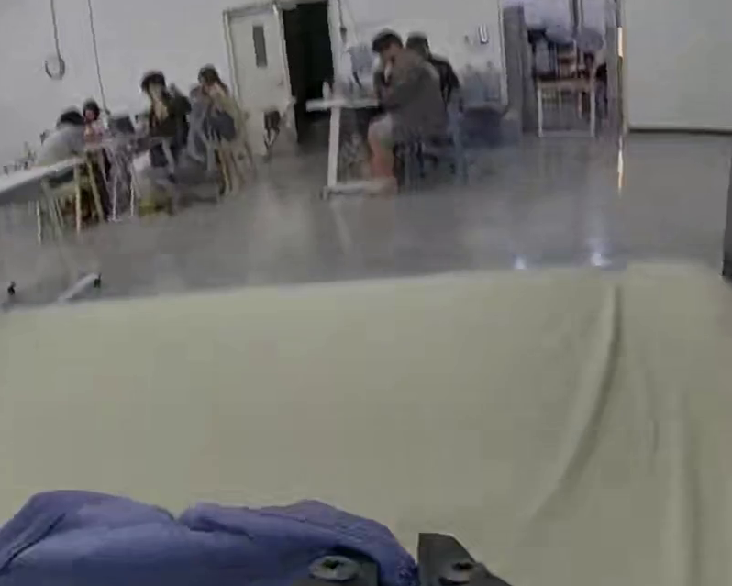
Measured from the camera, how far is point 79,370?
0.892 meters

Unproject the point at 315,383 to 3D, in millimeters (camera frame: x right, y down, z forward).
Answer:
(-77, 136, 775)

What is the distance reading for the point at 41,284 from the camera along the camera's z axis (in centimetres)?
307.4

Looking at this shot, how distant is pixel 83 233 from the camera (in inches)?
171.13

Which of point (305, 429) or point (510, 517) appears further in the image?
point (305, 429)

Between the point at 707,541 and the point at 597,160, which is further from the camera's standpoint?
the point at 597,160

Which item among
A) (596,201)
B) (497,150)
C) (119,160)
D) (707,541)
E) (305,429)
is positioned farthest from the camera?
(497,150)

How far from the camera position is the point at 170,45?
246.03 inches

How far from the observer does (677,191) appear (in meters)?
3.657

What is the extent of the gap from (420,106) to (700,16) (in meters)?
5.055

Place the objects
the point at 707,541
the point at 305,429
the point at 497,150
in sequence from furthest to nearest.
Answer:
1. the point at 497,150
2. the point at 305,429
3. the point at 707,541

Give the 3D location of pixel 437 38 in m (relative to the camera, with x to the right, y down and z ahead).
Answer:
(0.867, -3.245, 6.089)

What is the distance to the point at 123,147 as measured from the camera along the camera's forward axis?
462.9 cm

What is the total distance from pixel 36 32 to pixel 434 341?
27.139 ft

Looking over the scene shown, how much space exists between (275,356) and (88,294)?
2.351 metres

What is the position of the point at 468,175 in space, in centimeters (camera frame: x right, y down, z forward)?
(91.2, -106.2, 456.0)

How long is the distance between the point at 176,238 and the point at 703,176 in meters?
4.606

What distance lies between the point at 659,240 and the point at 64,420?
9.604 ft

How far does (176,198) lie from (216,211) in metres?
0.541

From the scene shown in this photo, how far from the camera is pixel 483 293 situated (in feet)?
3.290

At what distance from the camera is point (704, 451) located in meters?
0.514

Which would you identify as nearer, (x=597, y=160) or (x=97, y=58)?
(x=597, y=160)

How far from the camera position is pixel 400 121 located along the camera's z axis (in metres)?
3.799
